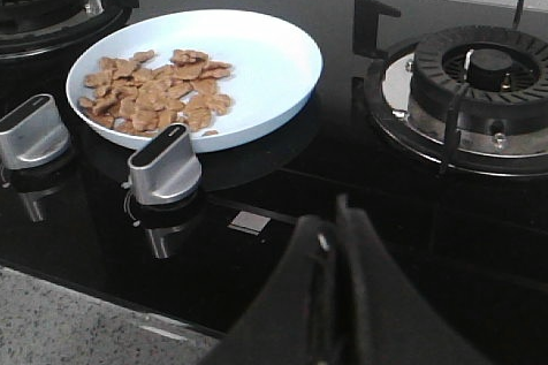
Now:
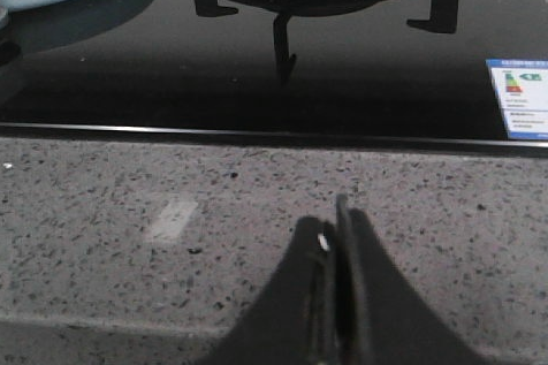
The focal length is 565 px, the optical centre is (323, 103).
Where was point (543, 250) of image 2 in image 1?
out of view
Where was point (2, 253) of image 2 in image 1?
out of view
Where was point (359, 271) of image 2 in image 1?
on the gripper
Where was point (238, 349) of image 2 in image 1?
on the gripper
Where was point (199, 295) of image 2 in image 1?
out of view
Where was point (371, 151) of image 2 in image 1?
out of view
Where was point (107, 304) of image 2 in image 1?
out of view
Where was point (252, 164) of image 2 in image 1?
out of view
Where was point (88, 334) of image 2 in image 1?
out of view
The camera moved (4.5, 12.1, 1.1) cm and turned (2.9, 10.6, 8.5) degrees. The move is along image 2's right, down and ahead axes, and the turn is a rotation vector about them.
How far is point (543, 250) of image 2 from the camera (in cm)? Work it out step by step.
Match in image 1: out of view, so can't triangulate
Depth ≈ 18.5 cm
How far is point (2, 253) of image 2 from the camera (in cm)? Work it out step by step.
Match in image 1: out of view, so can't triangulate
Depth ≈ 18.9 cm
